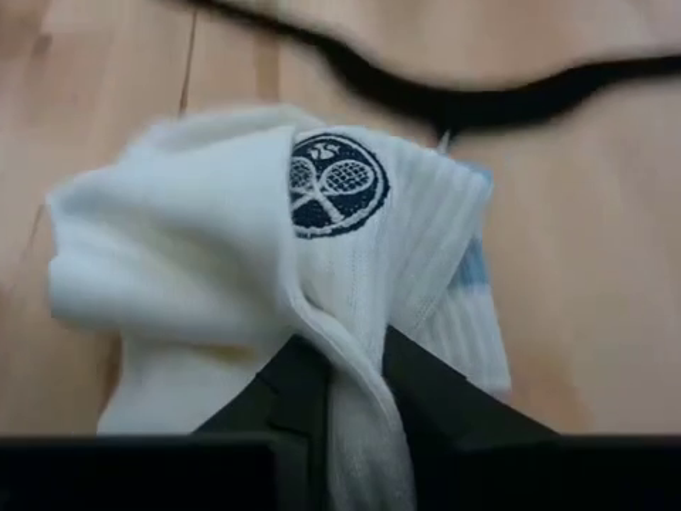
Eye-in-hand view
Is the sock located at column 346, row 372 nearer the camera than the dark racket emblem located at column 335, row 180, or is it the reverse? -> the sock
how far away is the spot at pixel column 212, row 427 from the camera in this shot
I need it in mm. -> about 59 millimetres
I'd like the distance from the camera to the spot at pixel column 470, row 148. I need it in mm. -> about 192 millimetres
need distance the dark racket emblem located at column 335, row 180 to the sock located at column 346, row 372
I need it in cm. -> about 4.6 centimetres
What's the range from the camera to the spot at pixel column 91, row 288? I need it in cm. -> about 11.2 centimetres
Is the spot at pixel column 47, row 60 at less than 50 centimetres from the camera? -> yes
